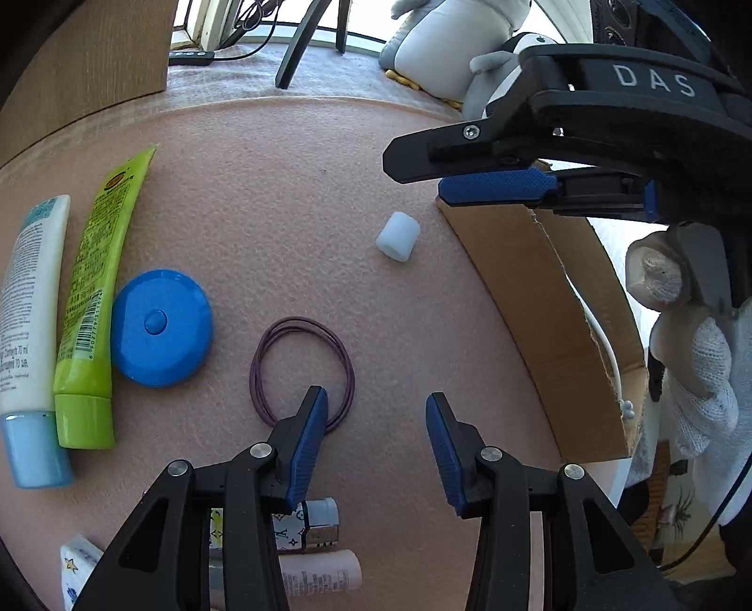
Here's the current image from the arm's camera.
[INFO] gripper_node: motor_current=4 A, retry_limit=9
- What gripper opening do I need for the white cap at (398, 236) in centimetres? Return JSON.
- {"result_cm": 2.2}
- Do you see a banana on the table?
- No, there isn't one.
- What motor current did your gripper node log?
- 4 A
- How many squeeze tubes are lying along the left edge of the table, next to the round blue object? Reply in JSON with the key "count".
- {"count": 2}
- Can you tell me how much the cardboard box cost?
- I can't tell its price from a photo.
